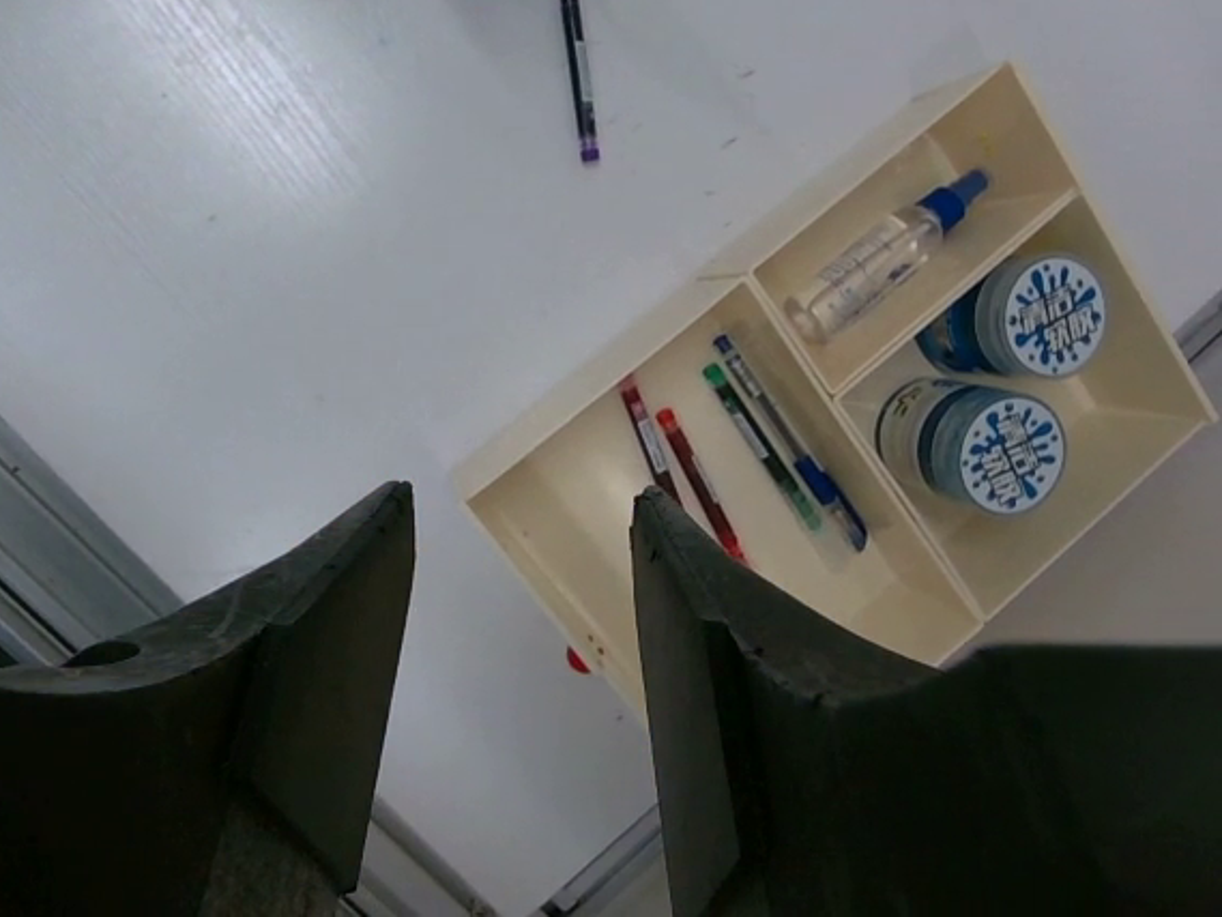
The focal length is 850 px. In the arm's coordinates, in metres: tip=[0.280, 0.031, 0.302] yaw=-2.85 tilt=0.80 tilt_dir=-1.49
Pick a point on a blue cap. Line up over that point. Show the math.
Blue cap: at (948, 202)
Going straight down, the gripper lands at: (426, 379)
Gap right in the image: about 0.274 m
Gap up in the image: about 0.092 m
Image right, in the arm's axes = (cos(yaw), sin(yaw)) = (cos(-2.85), sin(-2.85)) = (-0.958, -0.287)
Image up, in the arm's axes = (-sin(yaw), cos(yaw)) = (0.287, -0.958)
Move = gap right * image right + gap up * image up = 0.274 * (-0.958, -0.287) + 0.092 * (0.287, -0.958) = (-0.236, -0.167) m
Goal = tip + move = (0.280, 0.031) + (-0.236, -0.167) = (0.044, -0.136) m
Distance to move = sqrt((-0.236)^2 + (-0.167)^2) = 0.289 m
Already lined up (within 0.02 m)? 0.289 >= 0.02, so no
